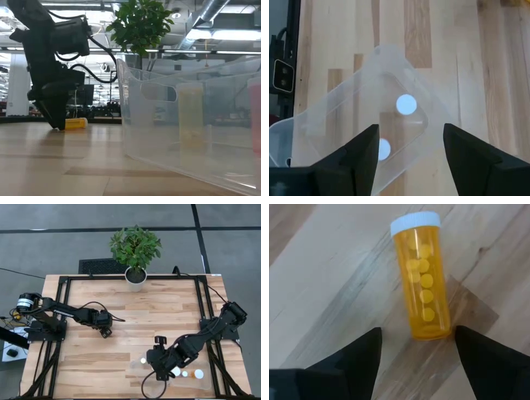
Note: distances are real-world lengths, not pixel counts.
**Measure the straight-line distance from the spot at (x=273, y=47) to the spot at (x=489, y=137). Roughly is fine. Say it as you would aloud.**
three hundred sixty-seven millimetres

**distance from camera to the spot at (x=519, y=157)? Roughly is fine. Say it as you would aloud.**
two hundred eighty-nine millimetres

**Find the distance between the spot at (x=436, y=20) and the camera. Roughly is fine. Say it as you would aloud.**
three hundred seventeen millimetres

**How far from the camera would you say the spot at (x=490, y=23) is? Roughly is fine. Say it as you would aloud.**
three hundred nineteen millimetres

**How far does the camera sit from the spot at (x=273, y=47)? Roughly is fine. Say it as you would aloud.**
two hundred sixty-one millimetres

**What's the depth of the spot at (x=489, y=137) in this frame? Roughly is fine. Say it as you would aloud.**
two hundred ninety-one millimetres

